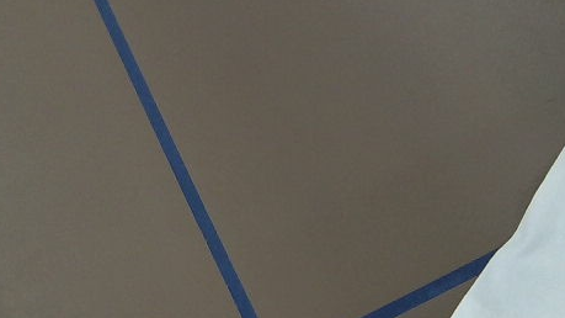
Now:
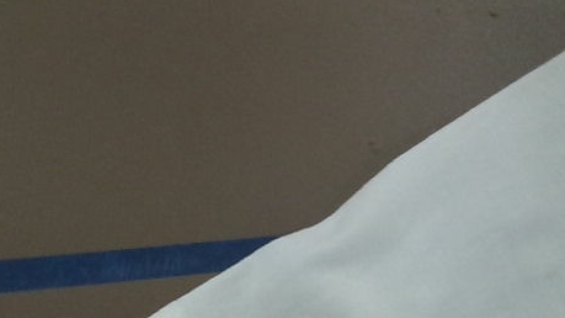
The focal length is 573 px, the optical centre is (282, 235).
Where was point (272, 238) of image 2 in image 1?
[495, 251]
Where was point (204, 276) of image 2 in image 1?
[472, 280]
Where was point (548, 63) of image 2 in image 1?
out of view
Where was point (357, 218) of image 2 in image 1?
[530, 227]
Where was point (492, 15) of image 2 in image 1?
[551, 99]
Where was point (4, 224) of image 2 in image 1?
[379, 290]
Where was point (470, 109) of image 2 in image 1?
[560, 152]
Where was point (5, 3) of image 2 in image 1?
[330, 196]
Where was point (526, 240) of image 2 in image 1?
out of view
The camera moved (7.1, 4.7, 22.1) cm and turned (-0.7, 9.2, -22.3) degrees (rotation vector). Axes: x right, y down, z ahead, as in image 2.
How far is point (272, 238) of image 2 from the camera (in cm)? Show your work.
In image 1: (495, 251)
Lens distortion: small
Without the rotation = (495, 251) rotated by (0.7, -9.2, 22.3) degrees = (378, 303)
Parallax in x = 378 − 272 = 106 px
Pixels from centre = 378 − 282 = 96 px
Depth = (focal length × move right − pixels from centre × move ahead) / parallax = (573 × 7.1 − 96 × 22.1) / 106 = (4068.3 − 2121.6) / 106 = 1946.7 / 106 = 18.4 cm
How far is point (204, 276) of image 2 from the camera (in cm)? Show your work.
In image 1: (472, 280)
Lens distortion: small
Without the rotation = (472, 280) rotated by (0.7, -9.2, 22.3) degrees = (348, 321)
Parallax in x = 348 − 204 = 144 px
Pixels from centre = 348 − 282 = 66 px
Depth = (focal length × move right − pixels from centre × move ahead) / parallax = (573 × 7.1 − 66 × 22.1) / 144 = (4068.3 − 1458.6) / 144 = 2609.7 / 144 = 18.1 cm
